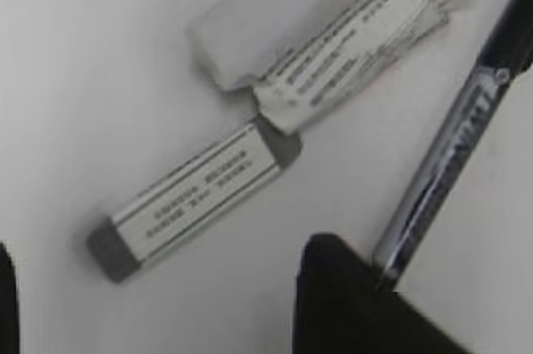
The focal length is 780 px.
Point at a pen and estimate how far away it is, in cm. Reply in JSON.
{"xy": [479, 101], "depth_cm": 21.9}
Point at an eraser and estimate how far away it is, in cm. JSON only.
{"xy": [192, 200], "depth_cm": 20.3}
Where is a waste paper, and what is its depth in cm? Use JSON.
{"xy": [327, 21], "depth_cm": 19.3}
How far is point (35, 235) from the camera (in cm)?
20.6
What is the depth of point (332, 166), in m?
0.221
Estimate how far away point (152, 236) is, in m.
0.201
